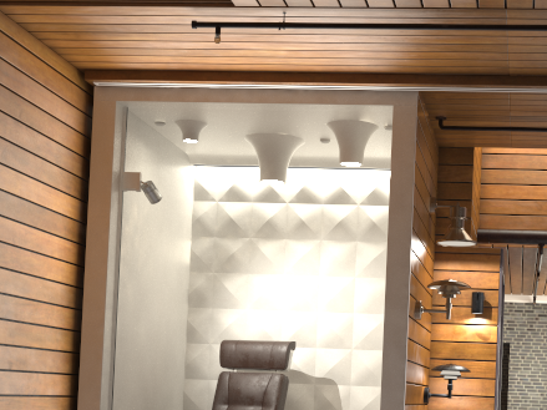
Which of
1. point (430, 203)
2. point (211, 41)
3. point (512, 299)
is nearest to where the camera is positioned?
point (211, 41)

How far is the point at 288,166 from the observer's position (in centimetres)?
846

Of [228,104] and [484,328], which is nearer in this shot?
[228,104]

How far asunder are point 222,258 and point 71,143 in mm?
1969

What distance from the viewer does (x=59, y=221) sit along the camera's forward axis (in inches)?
265

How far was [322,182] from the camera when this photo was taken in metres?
8.51

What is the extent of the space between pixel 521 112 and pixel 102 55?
265 centimetres

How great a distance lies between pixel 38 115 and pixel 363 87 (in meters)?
1.86

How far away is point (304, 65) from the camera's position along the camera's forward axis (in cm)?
660

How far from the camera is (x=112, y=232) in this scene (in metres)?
7.06

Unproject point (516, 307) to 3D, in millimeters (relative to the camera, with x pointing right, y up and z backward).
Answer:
(3504, -1449, -15705)

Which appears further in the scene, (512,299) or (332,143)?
(512,299)

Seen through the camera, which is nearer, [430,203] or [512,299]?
[430,203]

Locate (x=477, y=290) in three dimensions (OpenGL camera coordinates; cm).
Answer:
(152, -63, -815)

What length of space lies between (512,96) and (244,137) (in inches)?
76.8

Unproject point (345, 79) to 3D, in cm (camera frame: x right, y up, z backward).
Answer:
(43, 74, -668)

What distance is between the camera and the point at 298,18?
5806 mm

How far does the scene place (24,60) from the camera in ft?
20.8

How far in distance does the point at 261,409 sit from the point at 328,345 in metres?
0.81

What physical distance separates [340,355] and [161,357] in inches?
52.3

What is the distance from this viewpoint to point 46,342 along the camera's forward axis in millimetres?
6539

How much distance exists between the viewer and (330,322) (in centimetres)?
830

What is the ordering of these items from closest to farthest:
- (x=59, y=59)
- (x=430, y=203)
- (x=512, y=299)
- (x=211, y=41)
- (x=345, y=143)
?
(x=211, y=41), (x=59, y=59), (x=345, y=143), (x=430, y=203), (x=512, y=299)
